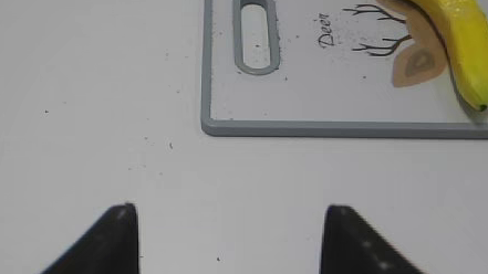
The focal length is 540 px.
Question: How far does the board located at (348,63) lie from the point of view of this shot?
a: 309 millimeters
b: 469 millimeters
Answer: b

Question: Left/right offset of the board with respect to the end effector?
a: left: 106 millimeters
b: right: 106 millimeters
Answer: b

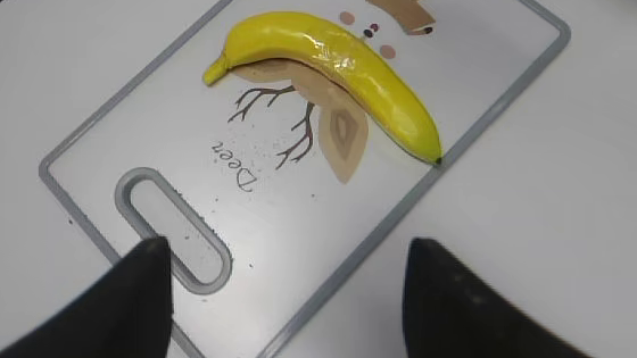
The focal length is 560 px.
Question: How far does the banana lie from the point of view of this shot?
a: 407 millimeters
b: 186 millimeters
Answer: a

Question: Left/right offset of the banana with respect to the end effector?
a: right: 21 millimeters
b: left: 21 millimeters
Answer: a

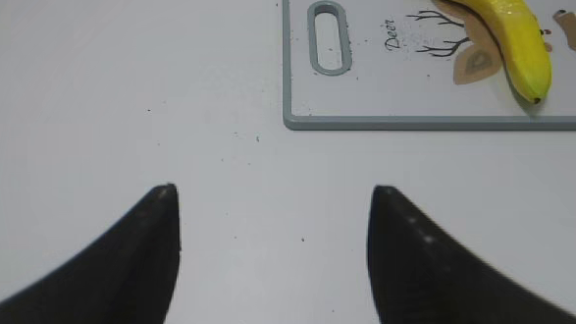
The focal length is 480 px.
Question: How far does the banana lie from the point of view of this shot?
a: 216 millimeters
b: 947 millimeters
c: 453 millimeters
Answer: c

Question: Left/right offset of the banana with respect to the end effector?
a: left: 228 millimeters
b: right: 228 millimeters
Answer: b

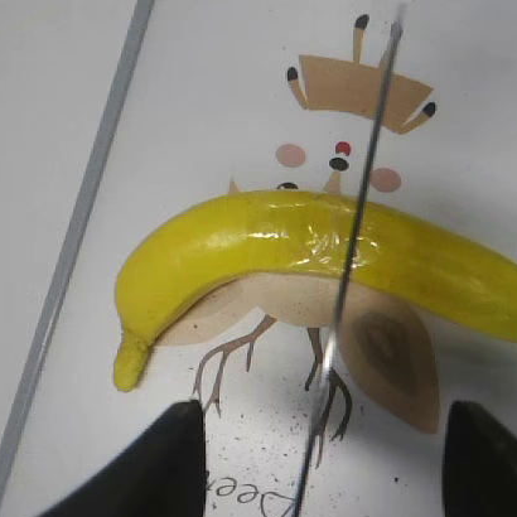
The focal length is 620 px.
Question: How far does the banana lie from the point of view of this shot?
a: 59 millimeters
b: 119 millimeters
c: 30 millimeters
d: 240 millimeters
Answer: d

Question: Left/right offset of the banana with respect to the end effector?
a: right: 34 millimeters
b: left: 34 millimeters
Answer: b

